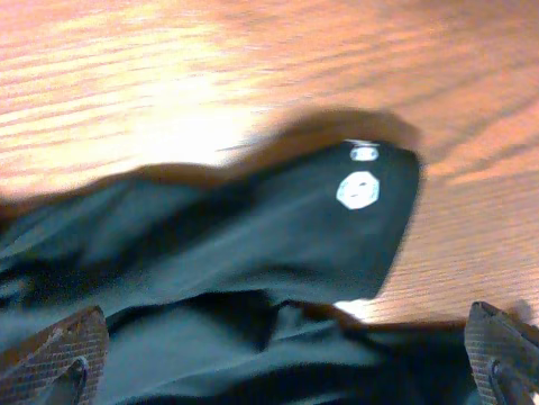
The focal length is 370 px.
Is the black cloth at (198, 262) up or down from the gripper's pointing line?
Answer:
Down.
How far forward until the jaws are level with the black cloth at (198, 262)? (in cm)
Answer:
8.8 cm.
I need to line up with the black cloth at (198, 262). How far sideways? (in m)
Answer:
Left: 0.045 m.
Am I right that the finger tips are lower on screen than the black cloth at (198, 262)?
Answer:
Yes.
